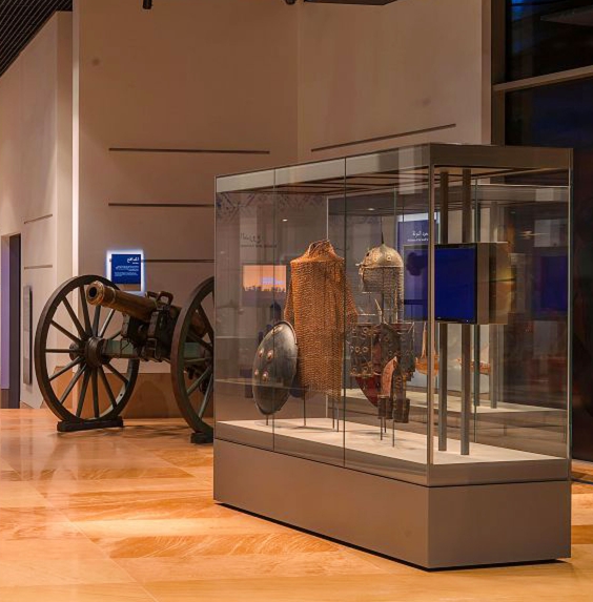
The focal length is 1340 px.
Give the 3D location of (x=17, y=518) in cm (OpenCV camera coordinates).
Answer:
(-135, 105, 650)

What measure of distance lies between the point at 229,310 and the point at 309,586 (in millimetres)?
2103

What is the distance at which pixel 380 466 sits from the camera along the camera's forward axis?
219 inches

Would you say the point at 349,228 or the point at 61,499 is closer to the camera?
the point at 349,228

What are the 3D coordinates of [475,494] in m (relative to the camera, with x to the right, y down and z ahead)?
(0.71, 0.77, 5.31)

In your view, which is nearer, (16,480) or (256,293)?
(256,293)

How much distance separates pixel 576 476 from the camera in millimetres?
8194

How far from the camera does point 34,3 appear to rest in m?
12.9

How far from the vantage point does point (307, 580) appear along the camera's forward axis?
16.7 feet

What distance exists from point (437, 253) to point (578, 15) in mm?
4145

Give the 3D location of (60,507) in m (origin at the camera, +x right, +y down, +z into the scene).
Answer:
(-1.20, 1.05, 6.82)

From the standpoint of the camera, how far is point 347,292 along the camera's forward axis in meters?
5.87

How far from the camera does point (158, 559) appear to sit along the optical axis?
5481mm

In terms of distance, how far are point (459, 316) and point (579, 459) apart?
4112 mm

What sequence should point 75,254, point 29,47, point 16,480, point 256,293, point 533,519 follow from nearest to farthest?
point 533,519, point 256,293, point 16,480, point 75,254, point 29,47

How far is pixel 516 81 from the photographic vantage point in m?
9.40

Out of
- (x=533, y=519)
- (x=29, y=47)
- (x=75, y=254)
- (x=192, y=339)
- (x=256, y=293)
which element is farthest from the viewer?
(x=29, y=47)

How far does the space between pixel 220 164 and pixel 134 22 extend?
147cm

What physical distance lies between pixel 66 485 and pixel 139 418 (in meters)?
4.32

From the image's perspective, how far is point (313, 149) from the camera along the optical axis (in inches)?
471

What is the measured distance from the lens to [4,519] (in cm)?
647

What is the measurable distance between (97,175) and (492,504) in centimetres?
733

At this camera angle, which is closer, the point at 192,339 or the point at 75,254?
the point at 192,339
